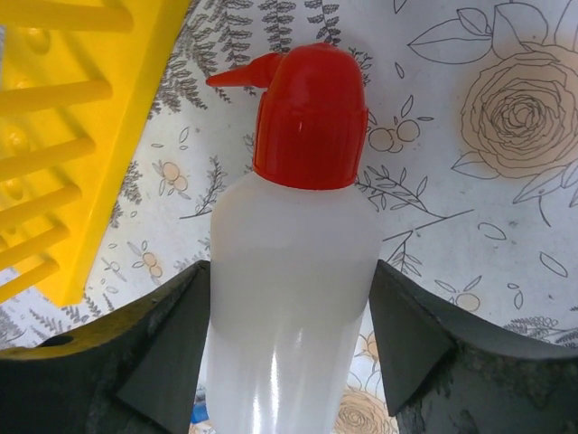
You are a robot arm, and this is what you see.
**Question:** What's the distance between the rack at (14,136) and the bottle at (294,254)? (in meters) Reply in plain English.
**Answer:** The distance is about 0.18 meters.

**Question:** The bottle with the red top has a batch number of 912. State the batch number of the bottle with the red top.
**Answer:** The batch number of the bottle is 912.

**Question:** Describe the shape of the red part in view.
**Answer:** It is a rounded cap with a narrow pointed spout sticking out to the left.

**Question:** What's the distance to the spot at pixel (562,148) from the camera position? (in meters) Reply in plain English.
**Answer:** Around 0.13 meters.

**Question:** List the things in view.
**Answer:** A white bottle with a red top, a slatted yellow plastic object, a small piece of something blue, dark gripper fingers and a floral-patterned surface are in view.

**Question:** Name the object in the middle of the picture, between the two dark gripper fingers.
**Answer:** a bottle

**Question:** If you measured from the camera, would the rack at (14,136) or the bottle at (294,254) be closer? Reply in plain English.
**Answer:** I'd say the bottle.

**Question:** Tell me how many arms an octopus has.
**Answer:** An octopus has eight arms.

**Question:** How far back from the lens is the spot at pixel (273,165)? (in meters) Reply in plain English.
**Answer:** Approximately 0.11 meters.

